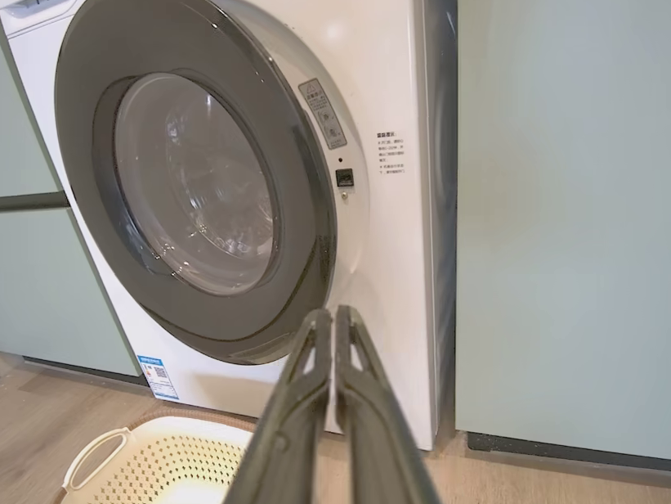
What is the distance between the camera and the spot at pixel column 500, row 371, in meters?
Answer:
0.544 m.
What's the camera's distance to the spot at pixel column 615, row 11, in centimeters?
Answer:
35.0 cm.
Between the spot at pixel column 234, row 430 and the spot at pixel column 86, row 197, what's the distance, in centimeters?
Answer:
43.5 cm.
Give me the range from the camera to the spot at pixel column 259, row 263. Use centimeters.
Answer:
60.1 cm.
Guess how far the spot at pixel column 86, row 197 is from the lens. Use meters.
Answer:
0.625 m.
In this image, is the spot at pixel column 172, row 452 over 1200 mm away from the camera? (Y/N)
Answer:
N.
